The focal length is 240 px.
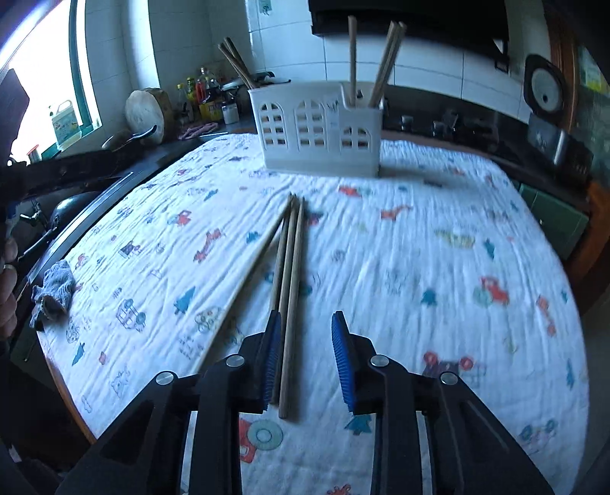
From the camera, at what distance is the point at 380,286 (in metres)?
0.187

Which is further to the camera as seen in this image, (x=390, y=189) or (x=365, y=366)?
(x=390, y=189)

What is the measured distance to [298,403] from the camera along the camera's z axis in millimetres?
128

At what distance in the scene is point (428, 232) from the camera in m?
0.227

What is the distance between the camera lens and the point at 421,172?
338 millimetres

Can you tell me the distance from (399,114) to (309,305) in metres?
0.918

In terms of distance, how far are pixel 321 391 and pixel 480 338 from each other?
0.424 ft

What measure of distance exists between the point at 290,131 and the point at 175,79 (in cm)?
103.1

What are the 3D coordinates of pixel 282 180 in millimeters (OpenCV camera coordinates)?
(-33, -119, 341)

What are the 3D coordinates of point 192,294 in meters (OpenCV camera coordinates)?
(-0.103, 0.032, 0.199)

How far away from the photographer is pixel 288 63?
884 mm

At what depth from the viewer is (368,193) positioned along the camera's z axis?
0.961ft

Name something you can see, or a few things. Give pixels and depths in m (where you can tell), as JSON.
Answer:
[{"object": "white cloth", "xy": [439, 267], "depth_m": 0.194}, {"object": "grey rag", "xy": [53, 291]}]

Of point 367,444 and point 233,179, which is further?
point 233,179

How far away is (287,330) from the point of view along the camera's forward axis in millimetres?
162

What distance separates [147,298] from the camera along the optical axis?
19.9 cm

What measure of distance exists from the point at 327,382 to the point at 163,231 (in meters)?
0.278

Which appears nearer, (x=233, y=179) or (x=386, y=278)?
(x=386, y=278)
